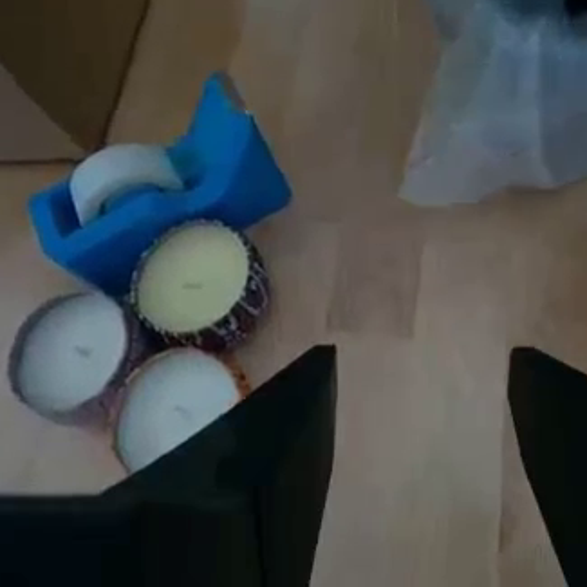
Q: Work out how far left or right the blue tape dispenser is from the claw.
[A] 0.104 m right
[B] 0.104 m left
A: [B]
